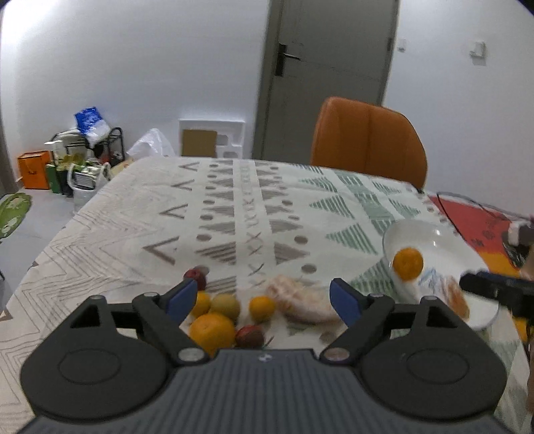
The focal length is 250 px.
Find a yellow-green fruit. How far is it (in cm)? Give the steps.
Pixel: (227, 305)
Edges: (212, 297), (239, 313)
Apparent size = sqrt((239 - 212)**2 + (313 - 297)**2) = 31 px
Actual size ~ 2.9 cm
Depth = focal length * actual size / apparent size = 250 * 2.9 / 31 = 23.4 cm
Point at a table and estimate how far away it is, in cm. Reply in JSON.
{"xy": [133, 213], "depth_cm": 33.7}
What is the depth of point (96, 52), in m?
1.17
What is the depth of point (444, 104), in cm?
92.2
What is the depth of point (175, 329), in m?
0.07
